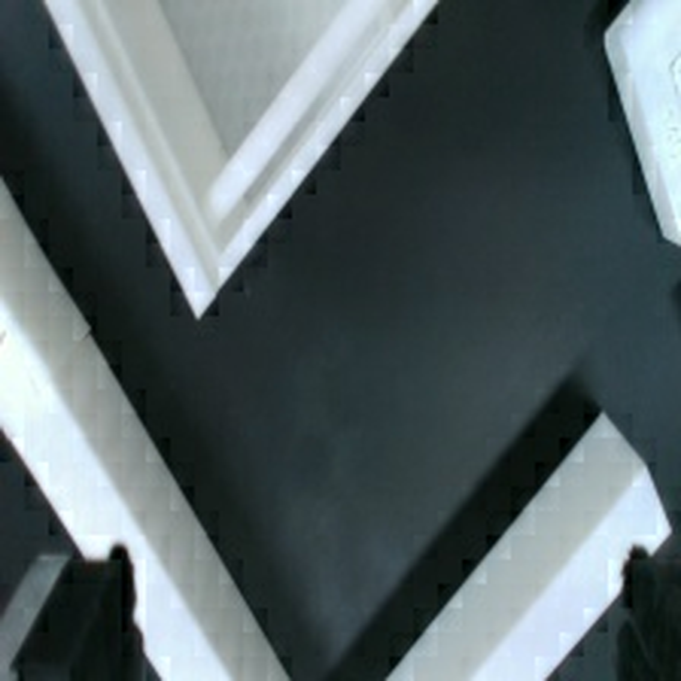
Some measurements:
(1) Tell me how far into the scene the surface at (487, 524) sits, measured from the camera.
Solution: 21.4cm
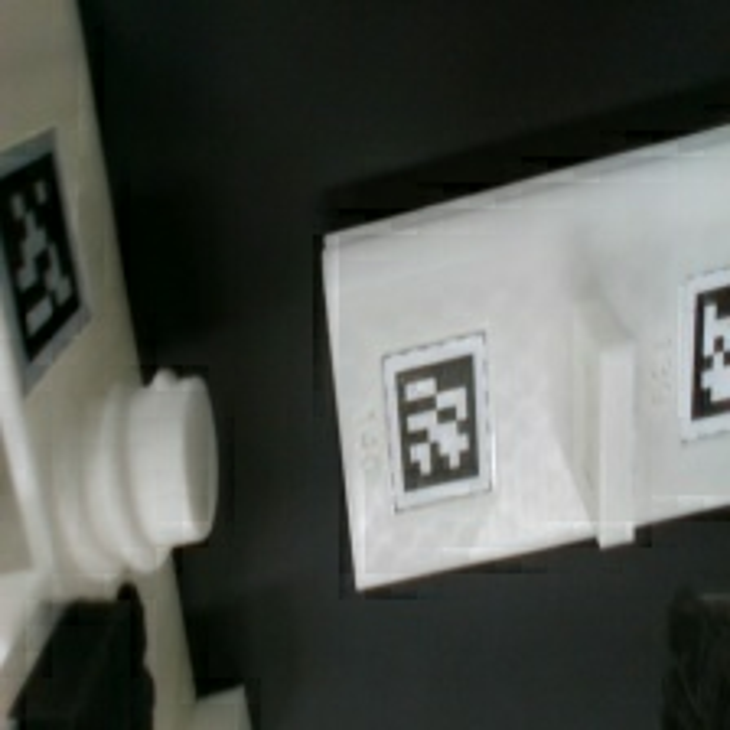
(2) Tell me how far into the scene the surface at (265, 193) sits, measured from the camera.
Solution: 13.1cm
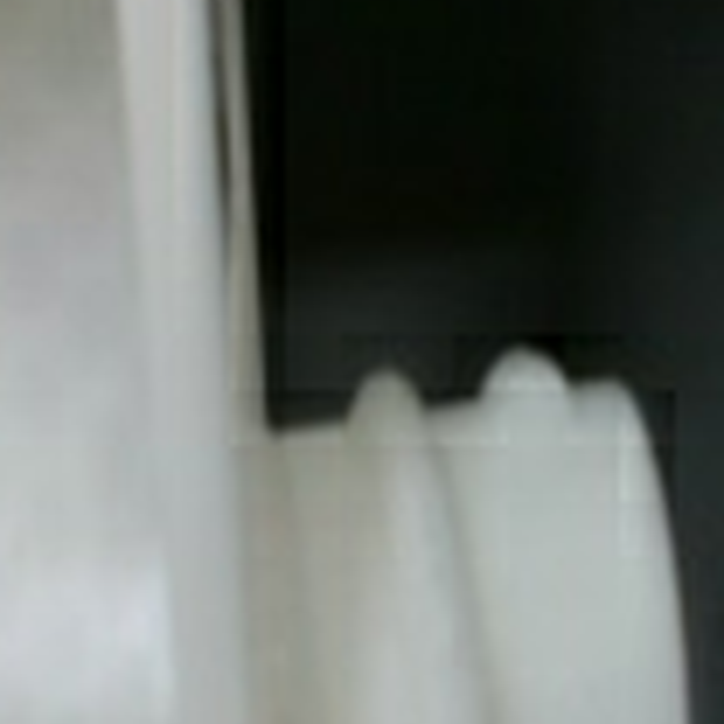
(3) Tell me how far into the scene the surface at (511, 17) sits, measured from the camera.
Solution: 10.8cm
